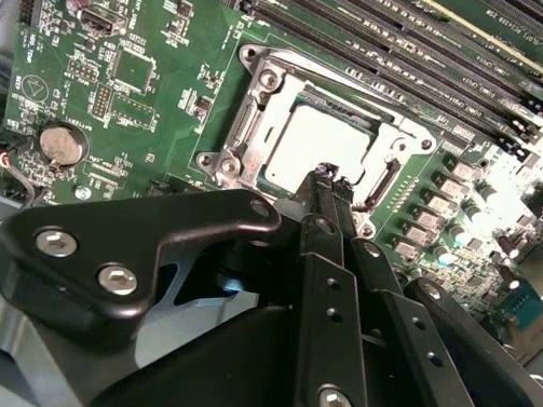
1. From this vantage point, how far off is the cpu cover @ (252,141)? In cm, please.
approximately 20.4 cm
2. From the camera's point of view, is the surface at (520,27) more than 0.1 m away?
yes
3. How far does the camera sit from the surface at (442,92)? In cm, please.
approximately 19.4 cm
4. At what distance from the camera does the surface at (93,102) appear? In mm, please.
approximately 207 mm
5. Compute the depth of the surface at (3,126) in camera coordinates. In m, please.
approximately 0.216 m
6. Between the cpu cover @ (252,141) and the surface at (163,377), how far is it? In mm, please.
approximately 150 mm
